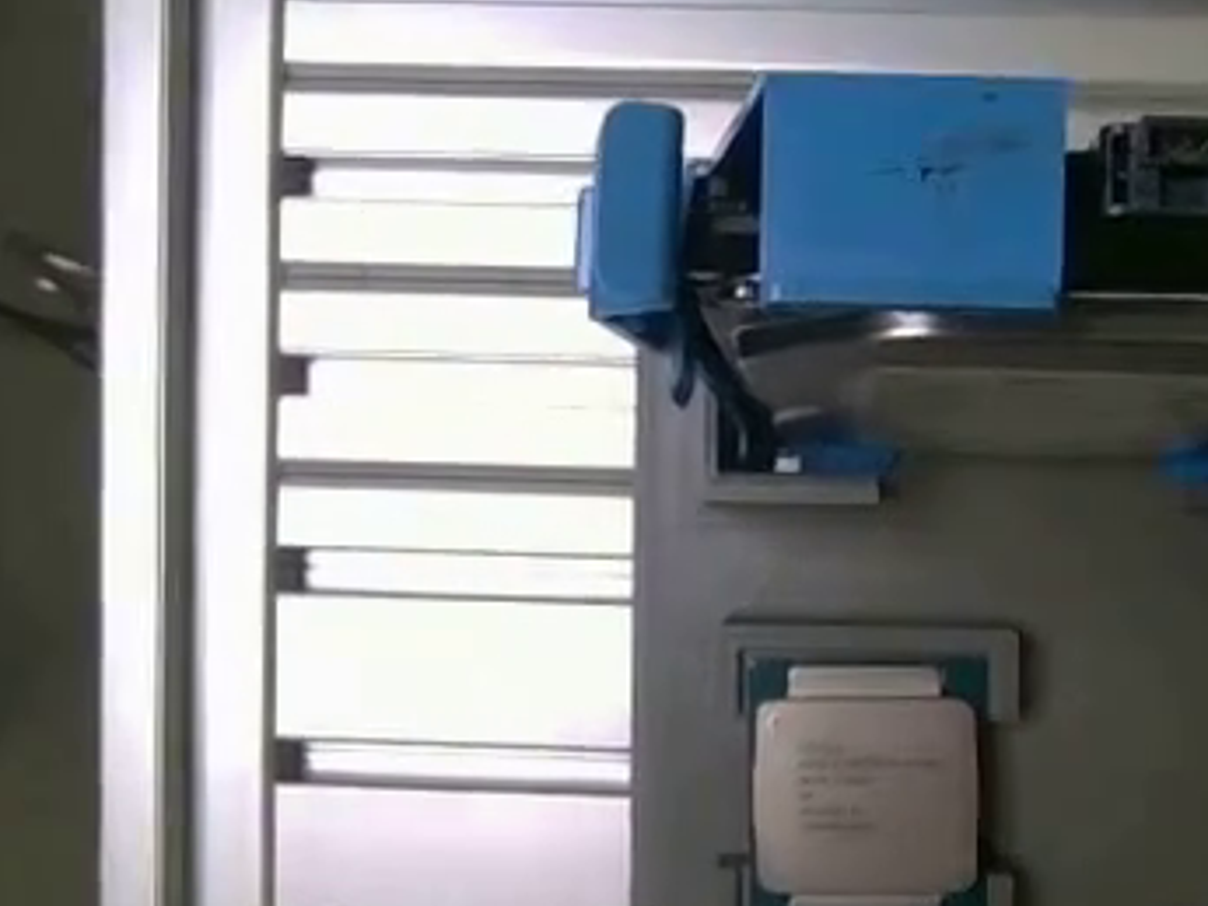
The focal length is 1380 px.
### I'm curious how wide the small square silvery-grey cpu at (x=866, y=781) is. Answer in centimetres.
Something like 4.2 centimetres.

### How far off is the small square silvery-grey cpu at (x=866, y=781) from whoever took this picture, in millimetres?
Close to 261 millimetres.

